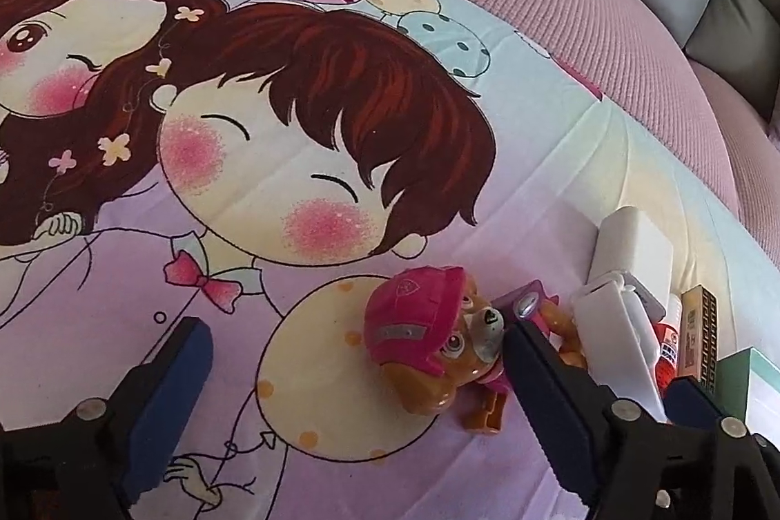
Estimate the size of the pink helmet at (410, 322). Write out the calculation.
True size ≈ 2.7 cm
Edge pixels: (402, 363), (422, 267)
Apparent size = sqrt((422 - 402)^2 + (363 - 267)^2) = 98 px
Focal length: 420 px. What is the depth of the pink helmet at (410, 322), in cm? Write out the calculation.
Distance = focal length * true size / apparent size = 420 * 2.7 / 98 = 11.6 cm
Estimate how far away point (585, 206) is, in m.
0.192
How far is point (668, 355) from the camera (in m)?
0.143
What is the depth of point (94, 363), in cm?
10.1
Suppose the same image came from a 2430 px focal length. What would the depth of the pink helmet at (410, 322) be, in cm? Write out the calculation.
Distance = focal length * true size / apparent size = 2430 * 2.7 / 98 = 66.9 cm
